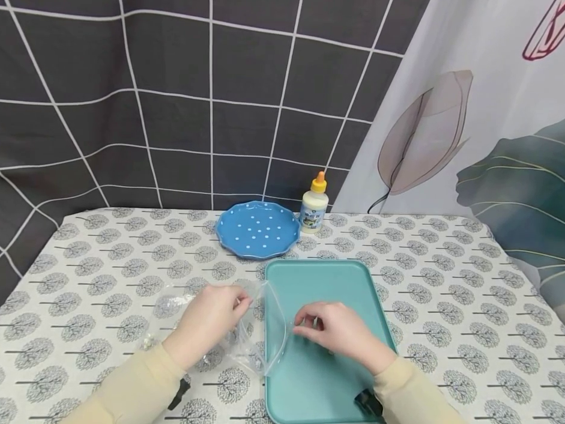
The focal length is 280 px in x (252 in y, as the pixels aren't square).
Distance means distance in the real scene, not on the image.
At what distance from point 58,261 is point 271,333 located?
0.444 metres

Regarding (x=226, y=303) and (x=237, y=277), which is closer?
(x=226, y=303)

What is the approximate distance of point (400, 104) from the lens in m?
0.537

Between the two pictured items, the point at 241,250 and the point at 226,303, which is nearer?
the point at 226,303

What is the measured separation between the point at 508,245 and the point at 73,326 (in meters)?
0.930

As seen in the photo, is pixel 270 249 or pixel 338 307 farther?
pixel 270 249

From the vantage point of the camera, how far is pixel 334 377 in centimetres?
43.7

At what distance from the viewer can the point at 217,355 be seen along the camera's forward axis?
1.482 ft

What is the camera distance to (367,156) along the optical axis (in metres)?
0.613

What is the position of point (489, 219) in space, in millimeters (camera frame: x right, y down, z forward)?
(524, 20, 717)

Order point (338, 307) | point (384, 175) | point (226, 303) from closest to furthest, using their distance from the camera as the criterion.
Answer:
1. point (226, 303)
2. point (338, 307)
3. point (384, 175)

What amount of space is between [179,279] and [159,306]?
0.064 m

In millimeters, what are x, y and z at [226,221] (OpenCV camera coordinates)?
(-133, 24, 665)

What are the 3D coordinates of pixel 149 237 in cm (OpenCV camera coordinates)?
(-29.4, 6.4, 62.2)

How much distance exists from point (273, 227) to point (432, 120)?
1.337ft

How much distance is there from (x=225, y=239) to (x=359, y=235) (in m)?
0.321

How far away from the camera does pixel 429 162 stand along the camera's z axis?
61.9 cm

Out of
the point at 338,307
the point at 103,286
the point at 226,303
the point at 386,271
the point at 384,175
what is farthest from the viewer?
the point at 384,175

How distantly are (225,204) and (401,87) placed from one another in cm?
46.8

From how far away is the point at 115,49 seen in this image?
1.313ft

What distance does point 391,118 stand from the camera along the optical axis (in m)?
0.555

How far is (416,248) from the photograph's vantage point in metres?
0.667

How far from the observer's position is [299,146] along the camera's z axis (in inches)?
23.32
